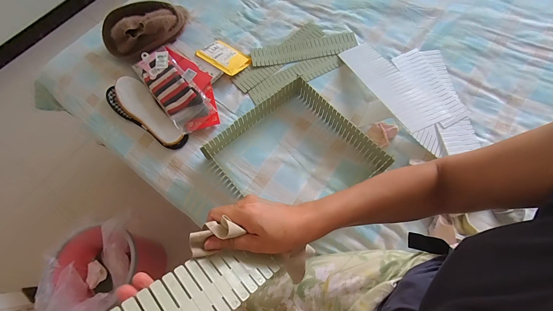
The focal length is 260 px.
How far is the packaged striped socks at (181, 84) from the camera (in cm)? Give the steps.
Endpoints: (154, 51), (212, 126)
True size ≈ 24.4 cm
Apparent size = √((212 - 154)² + (126 - 51)²) = 95 px
Distance = focal length · true size / apparent size = 260 · 24.4 / 95 = 66.8 cm
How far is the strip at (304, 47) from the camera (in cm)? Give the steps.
Endpoints: (251, 59), (356, 40)
True size ≈ 31.4 cm
Apparent size = √((356 - 251)² + (59 - 40)²) = 107 px
Distance = focal length · true size / apparent size = 260 · 31.4 / 107 = 76.3 cm
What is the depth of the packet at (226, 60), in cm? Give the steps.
Endpoints: (195, 52), (251, 63)
True size ≈ 16.2 cm
Apparent size = √((251 - 195)² + (63 - 52)²) = 57 px
Distance = focal length · true size / apparent size = 260 · 16.2 / 57 = 73.9 cm
